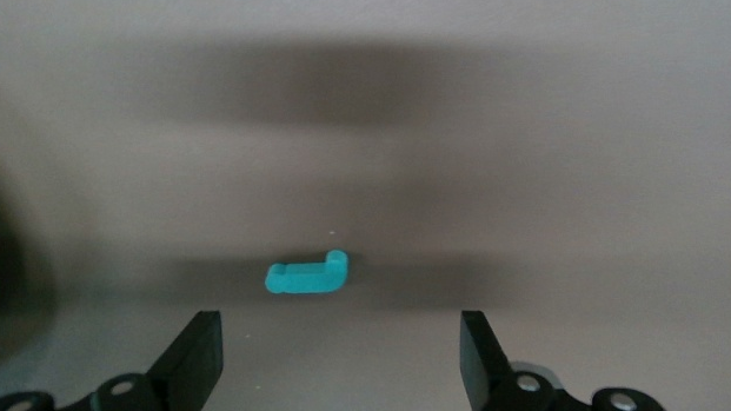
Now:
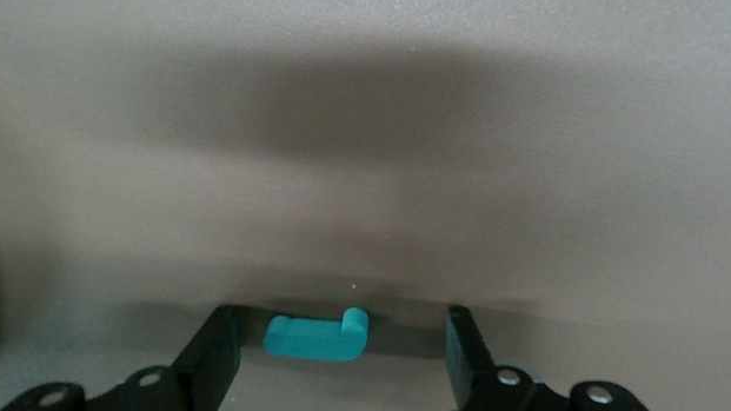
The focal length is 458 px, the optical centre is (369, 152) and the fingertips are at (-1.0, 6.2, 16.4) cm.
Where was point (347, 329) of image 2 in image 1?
[330, 267]
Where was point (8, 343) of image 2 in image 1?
[64, 304]
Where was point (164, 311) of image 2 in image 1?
[185, 264]
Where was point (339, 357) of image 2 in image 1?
[326, 288]
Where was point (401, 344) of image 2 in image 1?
[376, 274]
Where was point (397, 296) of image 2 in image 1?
[370, 238]
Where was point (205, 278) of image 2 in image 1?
[216, 231]
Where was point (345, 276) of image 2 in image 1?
[326, 224]
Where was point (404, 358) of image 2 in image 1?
[379, 285]
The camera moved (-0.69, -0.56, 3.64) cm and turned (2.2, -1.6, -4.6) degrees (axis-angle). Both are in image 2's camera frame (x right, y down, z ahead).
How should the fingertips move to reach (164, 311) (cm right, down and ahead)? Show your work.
Match in image 1: (185, 264)
Lens distortion: small
Corrected for the turn = (185, 264) rotated by (-2.2, 1.6, 4.6) degrees = (189, 267)
Parallax in y = 267 - 311 = -44 px
Pixels from centre = 267 - 152 = 115 px
Depth = (focal length * move down - pixels from centre * move ahead) / parallax = (458 * (-0.56) - 115 * 3.64) / (-44) = (-256.48 - 418.6) / (-44) = -675.08 / (-44) = 15.3 cm
Right of the camera = (x - centre x) * depth / focal length = (164 - 369) * 15.3 / 458 = -6.8 cm
Down from the camera = (y - centre y) * depth / focal length = (311 - 152) * 15.3 / 458 = 5.3 cm
From the fingertips = (right, down, depth) - fingertips = (-6.8, 5.3, 15.3) - (-1.0, 6.2, 16.4) = (-5.8, -0.9, -1.1) cm
Would closing now pinch that exact spot? no
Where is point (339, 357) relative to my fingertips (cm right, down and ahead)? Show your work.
Match in image 1: (326, 288)
Lens distortion: small
Corrected for the turn = (326, 288) rotated by (-2.2, 1.6, 4.6) degrees = (327, 304)
Parallax in y = 304 - 357 = -53 px
Pixels from centre = 304 - 152 = 152 px
Depth = (focal length * move down - pixels from centre * move ahead) / parallax = (458 * (-0.56) - 152 * 3.64) / (-53) = (-256.48 - 553.28) / (-53) = -809.76 / (-53) = 15.3 cm
Right of the camera = (x - centre x) * depth / focal length = (339 - 369) * 15.3 / 458 = -1.0 cm
Down from the camera = (y - centre y) * depth / focal length = (357 - 152) * 15.3 / 458 = 6.8 cm
From the fingertips = (right, down, depth) - fingertips = (-1.0, 6.8, 15.3) - (-1.0, 6.2, 16.4) = (0.0, 0.6, -1.1) cm
Would closing now pinch that exact spot? yes
